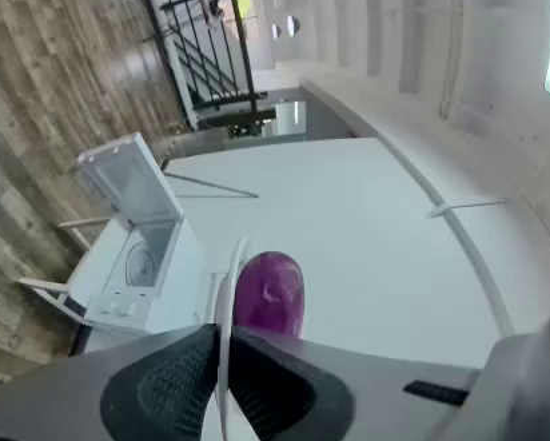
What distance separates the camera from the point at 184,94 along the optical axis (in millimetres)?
2220

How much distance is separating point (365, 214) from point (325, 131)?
356.7 cm

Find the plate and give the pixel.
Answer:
(227, 289)

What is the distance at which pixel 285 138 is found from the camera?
5.24 meters

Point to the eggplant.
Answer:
(268, 293)

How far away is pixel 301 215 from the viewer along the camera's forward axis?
118.9cm

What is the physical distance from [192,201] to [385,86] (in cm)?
403.2

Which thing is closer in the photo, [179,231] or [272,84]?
[179,231]

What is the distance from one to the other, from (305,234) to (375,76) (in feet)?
14.79

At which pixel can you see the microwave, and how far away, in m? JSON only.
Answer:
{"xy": [131, 269], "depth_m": 0.616}

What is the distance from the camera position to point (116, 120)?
3.527 feet

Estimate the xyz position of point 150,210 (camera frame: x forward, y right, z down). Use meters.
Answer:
(0.648, -0.456, -0.041)

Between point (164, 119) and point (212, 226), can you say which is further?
point (164, 119)

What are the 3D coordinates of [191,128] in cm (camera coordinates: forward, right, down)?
(254.3, -111.9, -132.1)

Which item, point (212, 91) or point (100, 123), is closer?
point (100, 123)

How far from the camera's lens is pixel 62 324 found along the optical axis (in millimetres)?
525

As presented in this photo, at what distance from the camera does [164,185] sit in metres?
0.58

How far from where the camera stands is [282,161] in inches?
63.03

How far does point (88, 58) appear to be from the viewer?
2.389 feet

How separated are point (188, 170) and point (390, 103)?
2.79m
